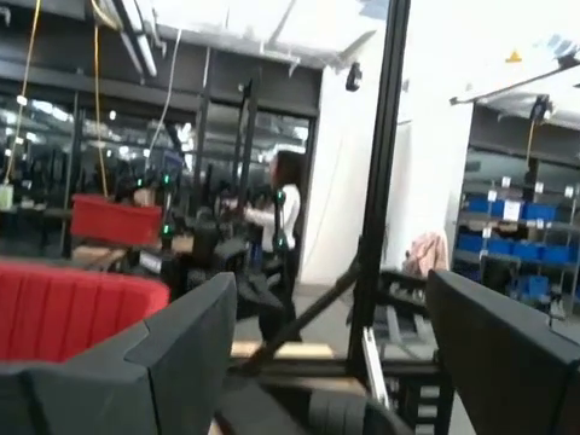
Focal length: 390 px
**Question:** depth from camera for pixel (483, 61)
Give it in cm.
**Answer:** It's roughly 398.0 cm from the lens.

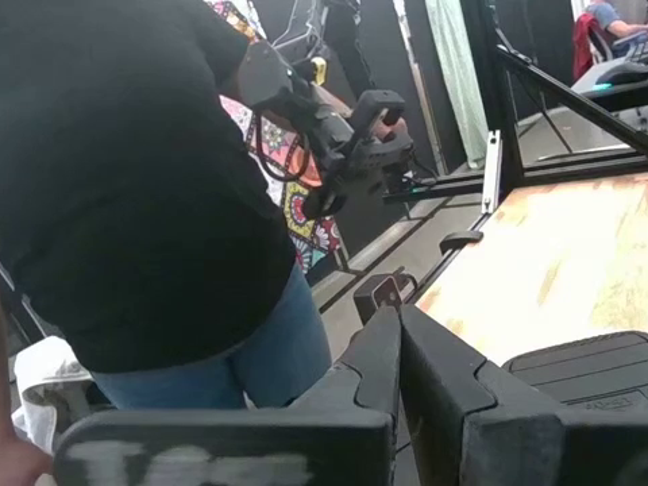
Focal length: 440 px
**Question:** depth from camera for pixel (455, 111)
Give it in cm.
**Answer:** It's roughly 349.9 cm from the lens.

